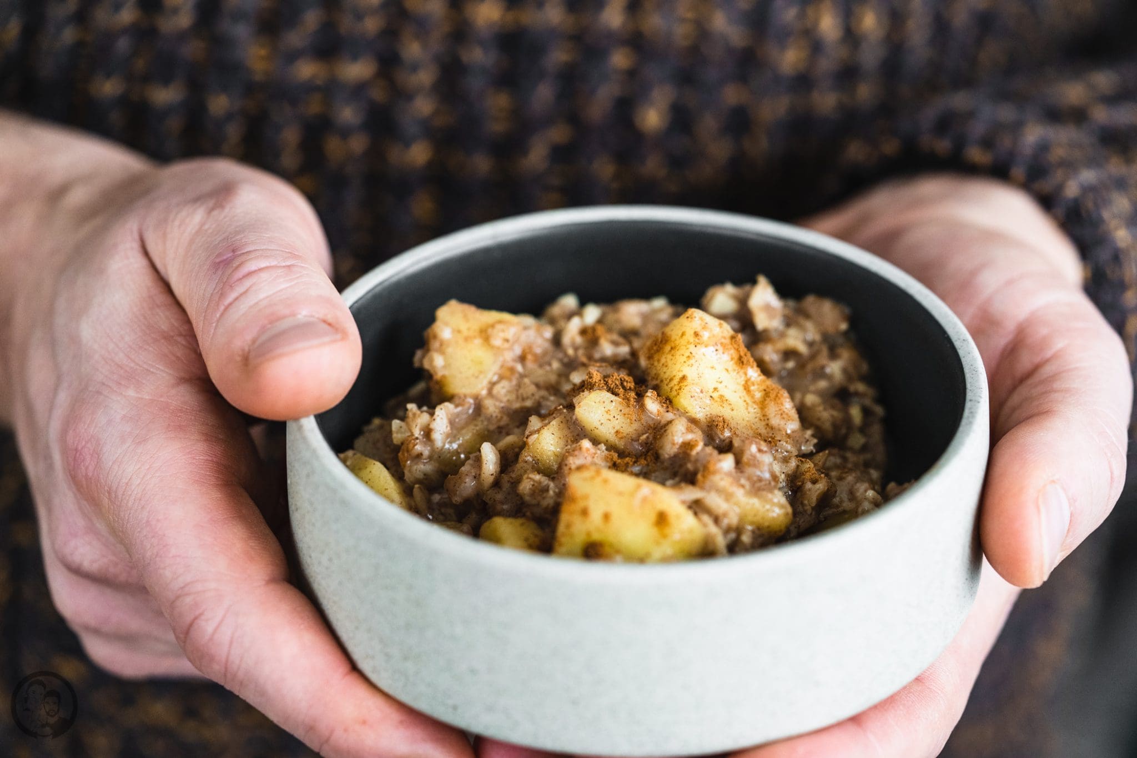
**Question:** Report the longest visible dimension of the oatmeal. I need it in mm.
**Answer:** 108 millimetres

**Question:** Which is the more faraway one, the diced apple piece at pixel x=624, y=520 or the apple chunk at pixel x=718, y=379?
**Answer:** the apple chunk

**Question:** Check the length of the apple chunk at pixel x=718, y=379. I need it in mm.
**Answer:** 36 millimetres

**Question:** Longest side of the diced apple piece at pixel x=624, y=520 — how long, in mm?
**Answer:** 26 millimetres

